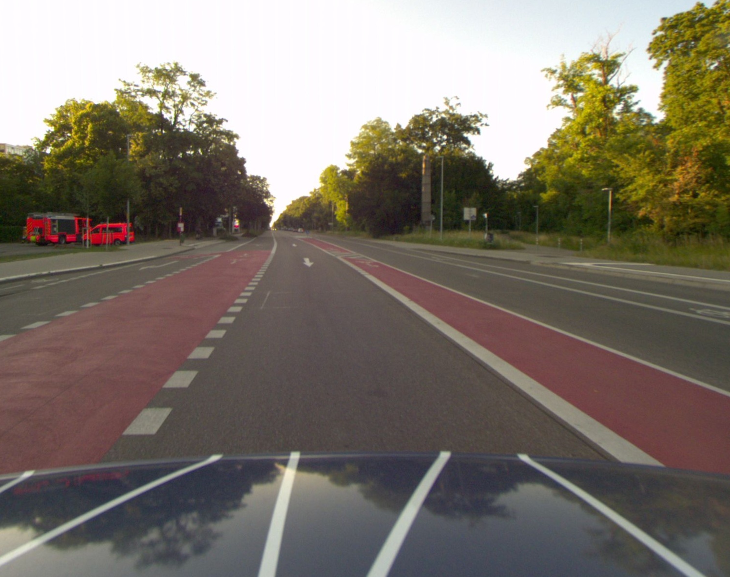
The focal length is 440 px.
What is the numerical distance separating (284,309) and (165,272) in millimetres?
9700

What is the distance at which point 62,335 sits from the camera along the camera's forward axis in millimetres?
6805

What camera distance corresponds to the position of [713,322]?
31.0 feet

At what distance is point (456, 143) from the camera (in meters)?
67.9

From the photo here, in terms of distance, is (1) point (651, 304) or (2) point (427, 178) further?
(2) point (427, 178)

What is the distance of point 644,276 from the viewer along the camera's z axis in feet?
55.8

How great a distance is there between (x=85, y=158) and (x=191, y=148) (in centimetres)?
1781

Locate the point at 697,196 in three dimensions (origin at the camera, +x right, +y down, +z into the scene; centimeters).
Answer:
(2163, -641, 3291)

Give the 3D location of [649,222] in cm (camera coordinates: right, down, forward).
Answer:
(1933, -485, 3412)

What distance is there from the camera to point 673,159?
101 ft

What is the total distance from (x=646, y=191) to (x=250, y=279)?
27428mm

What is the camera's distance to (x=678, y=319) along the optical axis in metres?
9.63

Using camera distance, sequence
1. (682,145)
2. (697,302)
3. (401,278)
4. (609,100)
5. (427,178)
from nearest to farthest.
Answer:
(697,302), (401,278), (682,145), (609,100), (427,178)

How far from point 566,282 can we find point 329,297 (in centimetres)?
840

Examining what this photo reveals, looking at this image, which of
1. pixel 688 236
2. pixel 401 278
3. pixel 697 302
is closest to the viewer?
pixel 697 302

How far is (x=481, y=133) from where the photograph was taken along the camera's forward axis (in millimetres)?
69628

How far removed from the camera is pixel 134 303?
9710 mm

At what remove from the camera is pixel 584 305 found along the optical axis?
10948 millimetres

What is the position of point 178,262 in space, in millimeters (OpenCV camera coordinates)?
(-9467, -1254, 21098)

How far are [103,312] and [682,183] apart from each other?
33.0m

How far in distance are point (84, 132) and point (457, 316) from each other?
194 ft

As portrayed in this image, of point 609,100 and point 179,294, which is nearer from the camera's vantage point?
point 179,294

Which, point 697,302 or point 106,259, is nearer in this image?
point 697,302
